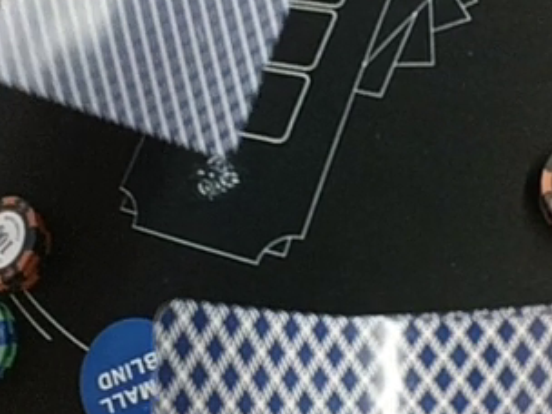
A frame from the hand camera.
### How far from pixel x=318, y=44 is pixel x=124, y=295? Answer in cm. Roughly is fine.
13cm.

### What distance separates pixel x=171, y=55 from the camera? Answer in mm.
121mm.

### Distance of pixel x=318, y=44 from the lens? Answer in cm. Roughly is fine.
26cm.

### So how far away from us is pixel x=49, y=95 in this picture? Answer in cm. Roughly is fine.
12cm.

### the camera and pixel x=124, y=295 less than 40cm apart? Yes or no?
Yes.

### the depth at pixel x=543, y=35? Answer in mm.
230mm.

